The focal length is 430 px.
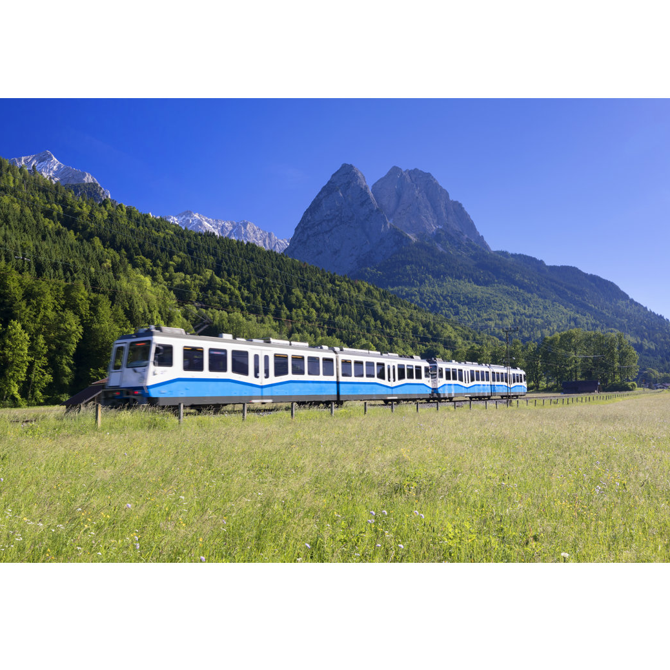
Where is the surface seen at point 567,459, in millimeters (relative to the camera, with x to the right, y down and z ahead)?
(4918, 2641, 9051)

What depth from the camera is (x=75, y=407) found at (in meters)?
16.0

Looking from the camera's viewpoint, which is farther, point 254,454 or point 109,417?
point 109,417

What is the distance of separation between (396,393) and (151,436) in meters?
21.4

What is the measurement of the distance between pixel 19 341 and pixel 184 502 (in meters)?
50.9

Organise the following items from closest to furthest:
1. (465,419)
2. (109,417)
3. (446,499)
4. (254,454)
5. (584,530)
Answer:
(584,530) < (446,499) < (254,454) < (109,417) < (465,419)

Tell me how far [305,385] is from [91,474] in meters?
16.3

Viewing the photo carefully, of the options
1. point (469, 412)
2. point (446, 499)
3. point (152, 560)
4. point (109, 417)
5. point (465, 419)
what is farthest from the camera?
point (469, 412)

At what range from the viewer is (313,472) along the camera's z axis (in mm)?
7449

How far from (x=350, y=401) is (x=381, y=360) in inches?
140

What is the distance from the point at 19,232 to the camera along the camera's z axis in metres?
70.9

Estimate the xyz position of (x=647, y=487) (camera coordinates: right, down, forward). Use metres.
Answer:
(4.89, 2.39, 6.70)

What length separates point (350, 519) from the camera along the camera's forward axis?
16.9 ft

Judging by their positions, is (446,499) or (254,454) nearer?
(446,499)

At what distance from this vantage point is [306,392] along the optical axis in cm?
2307

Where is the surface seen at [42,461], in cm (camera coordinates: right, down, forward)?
(-536, 232, 791)

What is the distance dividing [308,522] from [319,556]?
1.94ft

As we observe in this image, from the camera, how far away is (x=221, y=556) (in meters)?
4.18

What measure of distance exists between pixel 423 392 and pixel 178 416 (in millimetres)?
22015

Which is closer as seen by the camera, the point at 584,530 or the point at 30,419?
the point at 584,530

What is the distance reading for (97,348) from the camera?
5256 centimetres

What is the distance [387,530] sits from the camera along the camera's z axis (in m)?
4.81

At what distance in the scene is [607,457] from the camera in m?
9.45
